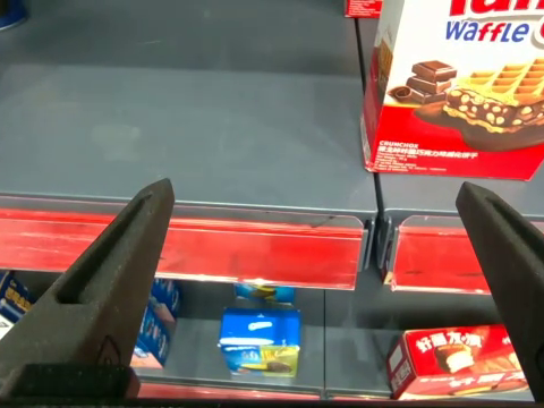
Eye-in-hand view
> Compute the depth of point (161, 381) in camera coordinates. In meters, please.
It's about 0.554 m away.
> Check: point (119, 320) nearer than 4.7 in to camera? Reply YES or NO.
YES
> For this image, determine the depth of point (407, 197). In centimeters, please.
Around 21.5 cm.
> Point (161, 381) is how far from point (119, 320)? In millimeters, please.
Somewhere around 542 mm.
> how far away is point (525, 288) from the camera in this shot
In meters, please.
Somewhere near 0.085 m.
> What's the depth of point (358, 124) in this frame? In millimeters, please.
Estimated at 262 mm.
